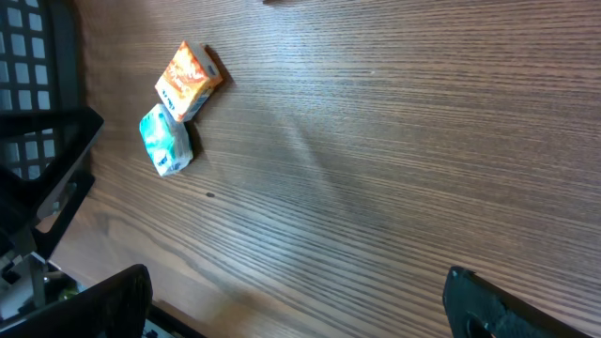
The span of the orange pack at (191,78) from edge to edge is 7.3cm.
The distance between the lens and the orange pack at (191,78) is 30.9cm.
